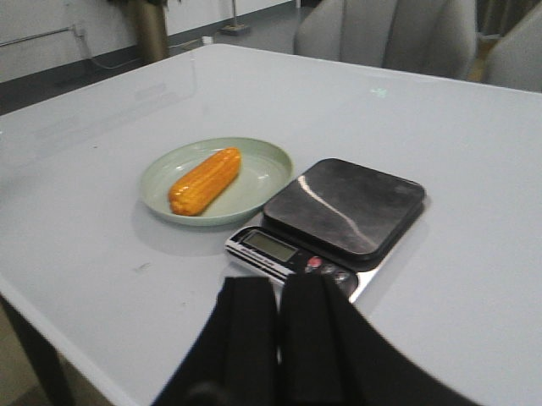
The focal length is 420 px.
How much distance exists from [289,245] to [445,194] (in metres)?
0.226

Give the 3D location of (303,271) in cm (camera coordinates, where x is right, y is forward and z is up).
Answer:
(3.3, 38.6, -7.3)

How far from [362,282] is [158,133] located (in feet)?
1.568

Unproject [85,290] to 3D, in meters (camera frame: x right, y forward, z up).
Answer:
(-0.183, 0.421, -0.098)

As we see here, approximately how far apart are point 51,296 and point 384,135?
50.4 cm

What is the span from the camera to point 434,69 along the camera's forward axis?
3.497 feet

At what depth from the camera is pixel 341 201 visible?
1.477ft

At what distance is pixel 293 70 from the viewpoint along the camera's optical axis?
951 millimetres

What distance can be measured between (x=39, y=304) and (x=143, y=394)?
161 mm

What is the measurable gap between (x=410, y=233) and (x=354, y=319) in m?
0.390

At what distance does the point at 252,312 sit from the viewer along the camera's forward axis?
0.099 meters

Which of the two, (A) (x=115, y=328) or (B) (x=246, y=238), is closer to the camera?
(A) (x=115, y=328)

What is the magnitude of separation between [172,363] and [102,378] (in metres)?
0.056

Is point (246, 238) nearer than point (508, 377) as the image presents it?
No

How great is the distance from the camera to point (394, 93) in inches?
31.44

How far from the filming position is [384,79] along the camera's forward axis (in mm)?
862

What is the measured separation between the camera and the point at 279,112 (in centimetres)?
76.1

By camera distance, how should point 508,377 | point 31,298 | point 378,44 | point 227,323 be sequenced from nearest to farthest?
point 227,323
point 508,377
point 31,298
point 378,44

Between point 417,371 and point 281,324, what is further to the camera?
point 281,324

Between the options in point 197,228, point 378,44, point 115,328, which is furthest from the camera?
point 378,44

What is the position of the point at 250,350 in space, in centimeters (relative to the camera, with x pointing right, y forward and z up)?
(-0.4, 8.4, -3.2)

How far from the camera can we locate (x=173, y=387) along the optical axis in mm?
73

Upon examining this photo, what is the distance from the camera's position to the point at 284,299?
4.12 inches
